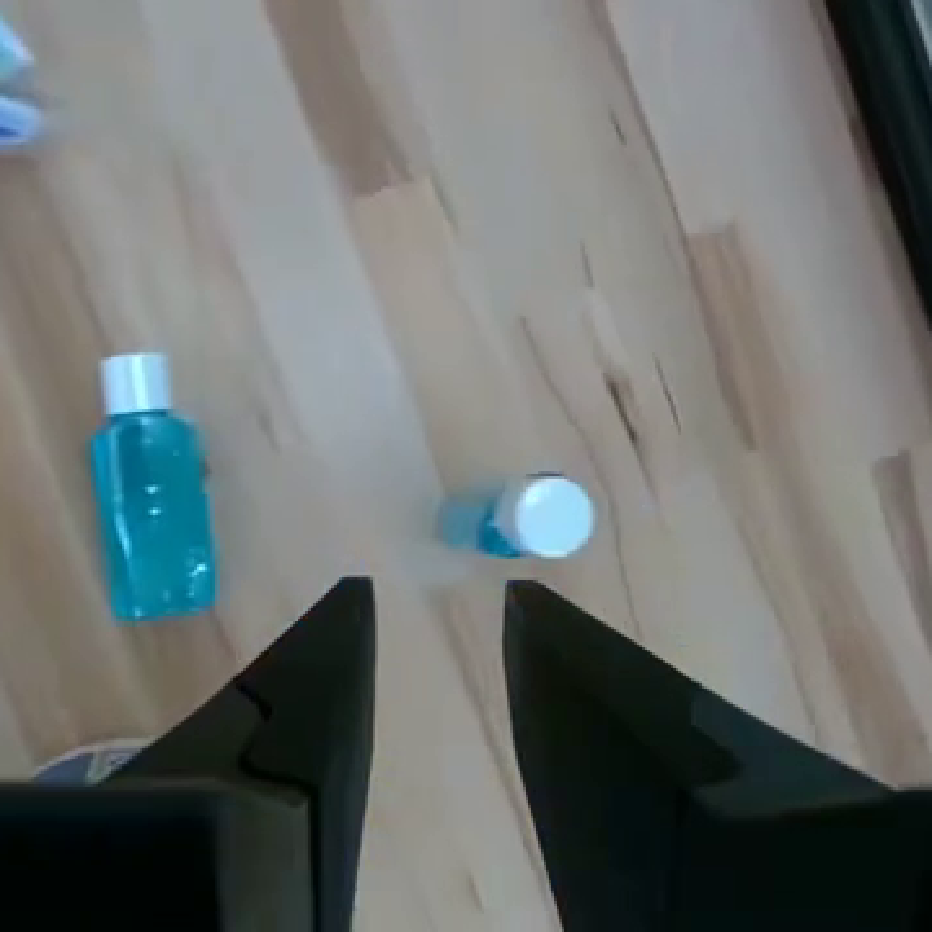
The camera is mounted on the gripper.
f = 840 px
Q1. From the camera's view, which side of the white cap at (138, 371) faces away from the small blue white-capped bottle at (524, 519), left or right, so a sideways reach there won't hit the small blue white-capped bottle at (524, 519)?
A) left
B) right
A1. A

Q2. If the image were mirrored left-to-right, which side would the white cap at (138, 371) be on relative to the small blue white-capped bottle at (524, 519), right or left?
A) left
B) right
A2. B

Q3. If the photo were a map with north at the top, would the white cap at (138, 371) be south of the small blue white-capped bottle at (524, 519)?
A) yes
B) no
A3. B

